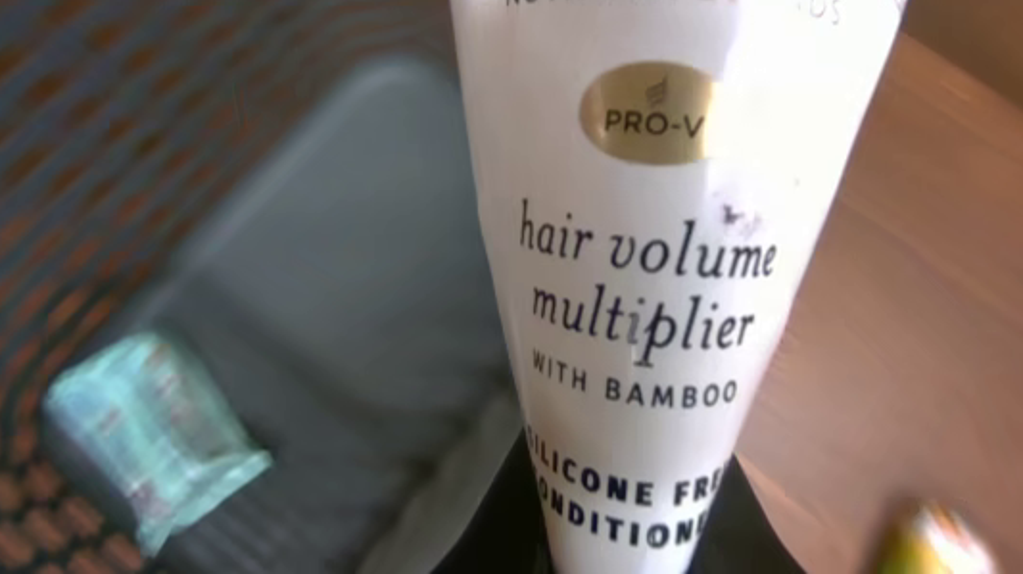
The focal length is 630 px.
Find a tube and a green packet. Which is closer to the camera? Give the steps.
Tube: pixel (670, 95), depth ≈ 5.3 cm
Green packet: pixel (137, 407), depth ≈ 39.3 cm
Depths: 5.3 < 39.3
Closer: tube
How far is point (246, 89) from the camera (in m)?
0.386
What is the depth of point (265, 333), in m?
0.421
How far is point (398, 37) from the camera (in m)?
0.443
